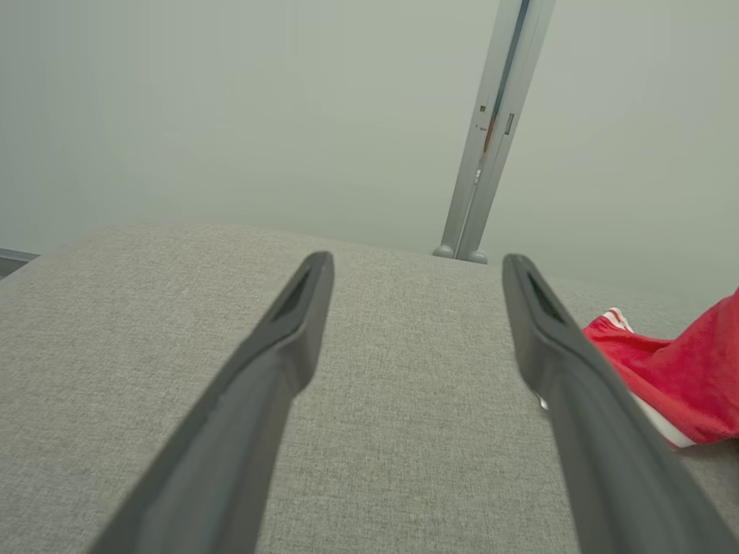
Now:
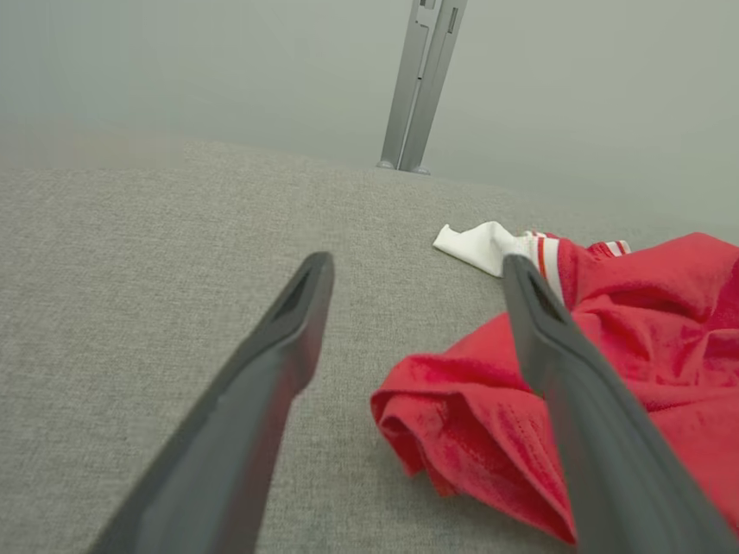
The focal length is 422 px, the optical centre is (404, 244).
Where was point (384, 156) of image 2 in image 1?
[443, 245]
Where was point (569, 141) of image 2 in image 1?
[624, 228]
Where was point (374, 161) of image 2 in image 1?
[432, 250]
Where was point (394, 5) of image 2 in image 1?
[456, 114]
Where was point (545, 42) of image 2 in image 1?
[595, 140]
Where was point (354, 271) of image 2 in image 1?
[436, 365]
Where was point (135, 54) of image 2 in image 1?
[233, 159]
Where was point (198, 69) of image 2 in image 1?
[284, 170]
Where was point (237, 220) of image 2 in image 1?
[334, 316]
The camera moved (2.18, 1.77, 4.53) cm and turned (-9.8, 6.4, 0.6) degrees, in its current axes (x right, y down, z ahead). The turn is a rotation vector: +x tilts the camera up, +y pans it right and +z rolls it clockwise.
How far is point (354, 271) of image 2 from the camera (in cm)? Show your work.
Same point in image 1: (436, 365)
Lens distortion: small
Without the rotation = (436, 365) rotated by (9.8, -6.4, -0.6) degrees = (389, 290)
Disparity in x = 389 - 354 = 35 px
Pixels from centre = 389 - 404 = -15 px
Depth = (focal length * move right - pixels from centre * move ahead) / disparity = (422 * 2.18 - (-15) * 4.53) / 35 = (919.96 - (-67.95)) / 35 = 987.91 / 35 = 28.2 cm
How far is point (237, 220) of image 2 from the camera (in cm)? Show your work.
Same point in image 1: (334, 316)
Lens distortion: small
Without the rotation = (334, 316) rotated by (9.8, -6.4, -0.6) degrees = (286, 245)
Disparity in x = 286 - 237 = 49 px
Pixels from centre = 286 - 404 = -118 px
Depth = (focal length * move right - pixels from centre * move ahead) / disparity = (422 * 2.18 - (-118) * 4.53) / 49 = (919.96 - (-534.54)) / 49 = 1454.5 / 49 = 29.7 cm
